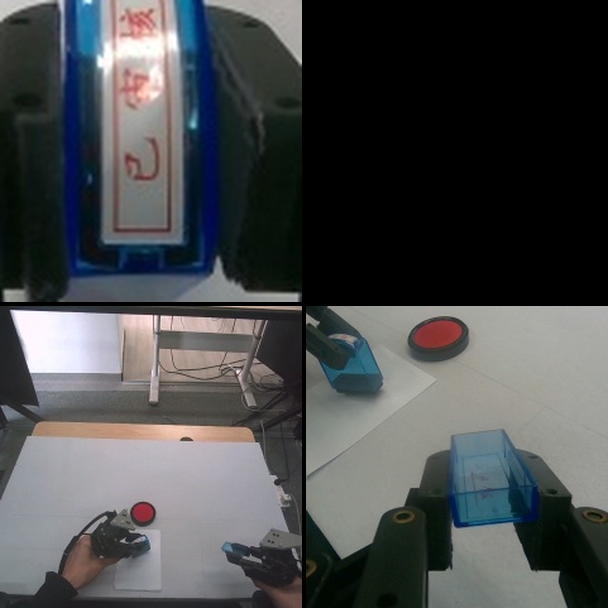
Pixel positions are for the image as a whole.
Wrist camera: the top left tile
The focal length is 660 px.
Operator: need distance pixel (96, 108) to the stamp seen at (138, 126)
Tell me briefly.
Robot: The 3D distance between pixel (96, 108) and the stamp seen at (138, 126) comes to 0.7 cm.
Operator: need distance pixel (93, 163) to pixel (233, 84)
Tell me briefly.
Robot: The 3D distance between pixel (93, 163) and pixel (233, 84) comes to 2.3 cm.
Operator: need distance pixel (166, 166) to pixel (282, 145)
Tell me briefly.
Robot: The 3D distance between pixel (166, 166) and pixel (282, 145) comes to 1.8 cm.
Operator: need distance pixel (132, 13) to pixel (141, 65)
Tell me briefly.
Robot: The 3D distance between pixel (132, 13) and pixel (141, 65) comes to 0.9 cm.
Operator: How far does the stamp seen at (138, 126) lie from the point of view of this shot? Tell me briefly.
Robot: The camera is separated from the stamp seen at (138, 126) by 9.4 cm.
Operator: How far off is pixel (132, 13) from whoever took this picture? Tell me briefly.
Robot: The estimated depth of pixel (132, 13) from the camera is 9.8 cm.
